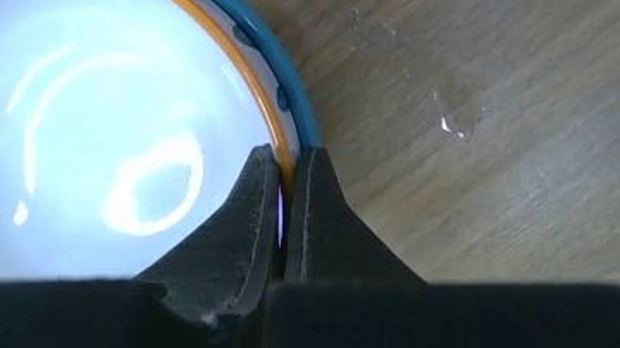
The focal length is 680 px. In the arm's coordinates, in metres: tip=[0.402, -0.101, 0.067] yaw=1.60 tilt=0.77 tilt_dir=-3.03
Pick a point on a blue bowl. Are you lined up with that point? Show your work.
Blue bowl: pixel (295, 88)
Going straight down, the gripper lands at: (314, 123)
Offset right in the picture ≈ -0.001 m
Offset up in the picture ≈ 0.016 m
Picture right, in the arm's axes = (cos(yaw), sin(yaw)) = (cos(1.60), sin(1.60)) = (-0.029, 1.000)
Picture up, in the arm's axes = (-sin(yaw), cos(yaw)) = (-1.000, -0.029)
Move = offset right * picture right + offset up * picture up = -0.001 * (-0.029, 1.000) + 0.016 * (-1.000, -0.029) = (-0.016, -0.001) m
Goal = tip + move = (0.402, -0.101) + (-0.016, -0.001) = (0.386, -0.102) m
Length of the move = sqrt((-0.016)^2 + (-0.001)^2) = 0.016 m
Lined up (within 0.02 m)? 0.016 < 0.02, so yes
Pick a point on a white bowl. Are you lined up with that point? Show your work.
White bowl: pixel (28, 107)
Going straight down, the gripper lands at: (314, 123)
Offset right in the picture ≈ -0.076 m
Offset up in the picture ≈ 0.008 m
Picture right, in the arm's axes = (cos(yaw), sin(yaw)) = (cos(1.60), sin(1.60)) = (-0.029, 1.000)
Picture up, in the arm's axes = (-sin(yaw), cos(yaw)) = (-1.000, -0.029)
Move = offset right * picture right + offset up * picture up = -0.076 * (-0.029, 1.000) + 0.008 * (-1.000, -0.029) = (-0.006, -0.076) m
Goal = tip + move = (0.402, -0.101) + (-0.006, -0.076) = (0.396, -0.177) m
Length of the move = sqrt((-0.006)^2 + (-0.076)^2) = 0.076 m
Lined up (within 0.02 m)? 0.076 >= 0.02, so no
